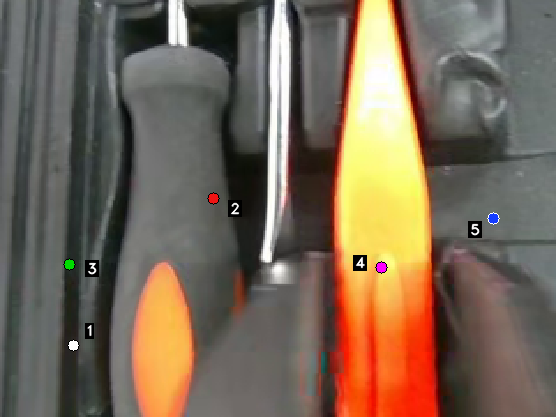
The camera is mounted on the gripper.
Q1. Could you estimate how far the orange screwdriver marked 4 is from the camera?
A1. 9.1 cm

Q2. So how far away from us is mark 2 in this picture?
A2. 10.5 cm

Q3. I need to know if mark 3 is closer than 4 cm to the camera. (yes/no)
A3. No

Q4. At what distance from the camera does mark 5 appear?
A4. 11.0 cm

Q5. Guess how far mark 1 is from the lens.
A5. 10.5 cm

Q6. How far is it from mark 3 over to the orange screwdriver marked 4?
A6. 5.9 cm

